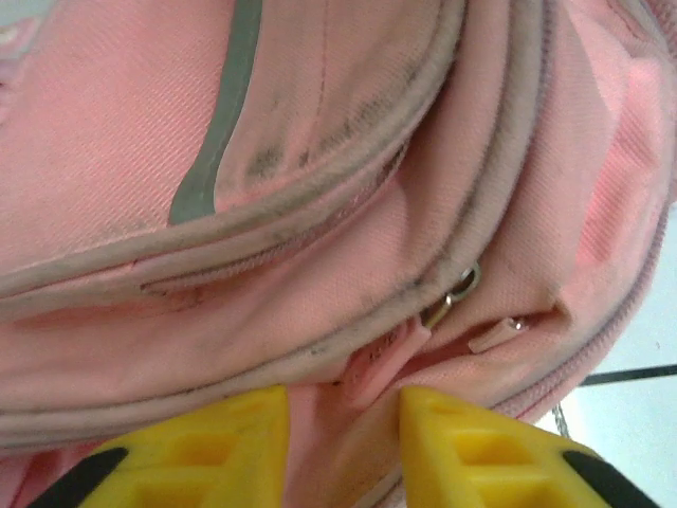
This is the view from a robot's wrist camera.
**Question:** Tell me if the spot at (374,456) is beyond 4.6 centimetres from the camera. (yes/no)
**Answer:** yes

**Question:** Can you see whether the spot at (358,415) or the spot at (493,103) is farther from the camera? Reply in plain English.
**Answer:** Comparing how far the spot at (358,415) and the spot at (493,103) are from the camera, the farther is the spot at (358,415).

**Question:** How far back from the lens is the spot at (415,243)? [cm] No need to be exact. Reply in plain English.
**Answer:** Looking through the camera, the spot at (415,243) is about 8 centimetres away.

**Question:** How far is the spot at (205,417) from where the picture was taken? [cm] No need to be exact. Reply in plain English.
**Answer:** Judging by eye, the spot at (205,417) is 8 centimetres from the camera.

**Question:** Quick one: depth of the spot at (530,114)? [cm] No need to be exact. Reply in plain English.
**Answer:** The spot at (530,114) appears at a camera distance of 7 centimetres.

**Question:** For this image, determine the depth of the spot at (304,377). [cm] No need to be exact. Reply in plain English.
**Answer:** Judging by eye, the spot at (304,377) is 9 centimetres from the camera.

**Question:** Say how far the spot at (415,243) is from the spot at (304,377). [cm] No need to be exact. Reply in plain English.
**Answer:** The actual distance between the spot at (415,243) and the spot at (304,377) is close to 4 centimetres.

